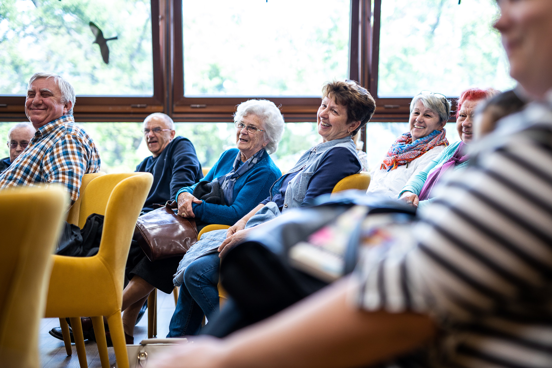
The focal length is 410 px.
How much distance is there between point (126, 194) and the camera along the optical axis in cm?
152

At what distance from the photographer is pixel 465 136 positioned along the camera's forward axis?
89.4 inches

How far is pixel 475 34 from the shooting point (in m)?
3.97

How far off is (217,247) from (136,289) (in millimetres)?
610

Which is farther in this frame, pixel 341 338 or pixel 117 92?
pixel 117 92

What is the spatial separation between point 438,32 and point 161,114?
2.75 meters

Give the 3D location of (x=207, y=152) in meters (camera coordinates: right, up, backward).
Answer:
(-0.68, 0.32, -4.05)

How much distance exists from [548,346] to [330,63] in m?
3.88

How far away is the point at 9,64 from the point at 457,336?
452cm

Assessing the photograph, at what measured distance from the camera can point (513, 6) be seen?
1.48 feet

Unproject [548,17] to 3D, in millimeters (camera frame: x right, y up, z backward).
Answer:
(281, 172, -420)

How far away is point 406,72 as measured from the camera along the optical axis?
400cm

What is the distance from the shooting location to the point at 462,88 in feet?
13.3

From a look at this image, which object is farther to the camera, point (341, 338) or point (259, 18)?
point (259, 18)

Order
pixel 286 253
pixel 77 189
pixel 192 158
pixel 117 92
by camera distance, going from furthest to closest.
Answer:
pixel 117 92, pixel 192 158, pixel 77 189, pixel 286 253

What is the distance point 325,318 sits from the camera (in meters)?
0.43

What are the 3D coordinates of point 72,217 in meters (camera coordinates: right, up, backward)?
(-1.05, -0.17, -2.10)

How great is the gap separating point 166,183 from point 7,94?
83.2 inches

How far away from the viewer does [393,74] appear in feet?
13.1

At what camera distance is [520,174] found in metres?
0.38

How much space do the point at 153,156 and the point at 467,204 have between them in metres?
3.14

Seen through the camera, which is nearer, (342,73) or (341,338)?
(341,338)

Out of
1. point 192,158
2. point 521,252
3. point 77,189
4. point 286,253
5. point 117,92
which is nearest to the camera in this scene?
point 521,252
